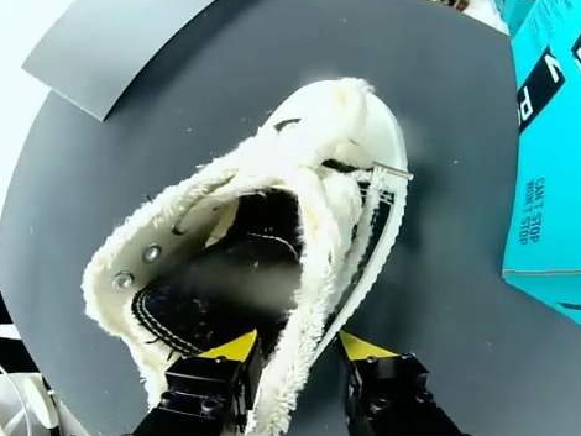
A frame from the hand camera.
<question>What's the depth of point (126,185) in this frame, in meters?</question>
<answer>0.209 meters</answer>
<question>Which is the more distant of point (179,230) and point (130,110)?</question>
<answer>point (130,110)</answer>
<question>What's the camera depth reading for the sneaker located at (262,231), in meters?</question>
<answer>0.107 meters</answer>
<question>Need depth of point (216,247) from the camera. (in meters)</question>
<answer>0.107 meters</answer>
